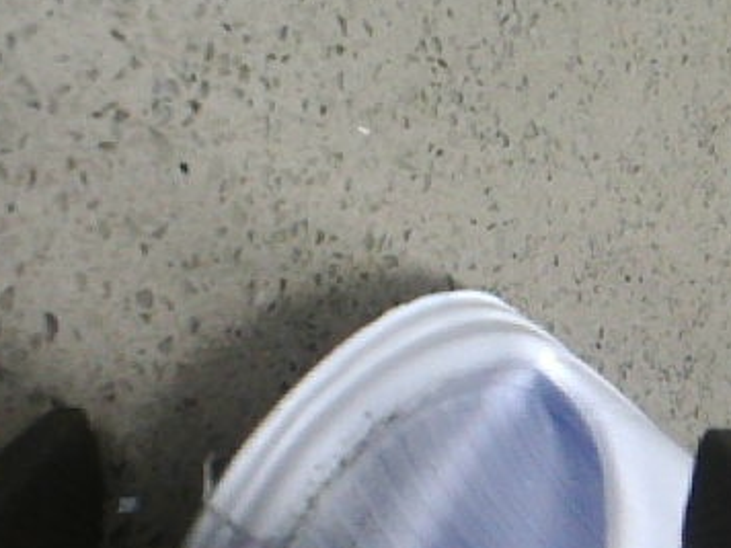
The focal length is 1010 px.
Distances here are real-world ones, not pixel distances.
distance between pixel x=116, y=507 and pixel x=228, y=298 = 0.032 meters
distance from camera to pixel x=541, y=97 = 0.196 meters
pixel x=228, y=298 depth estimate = 0.147 meters
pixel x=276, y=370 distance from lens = 0.153 meters
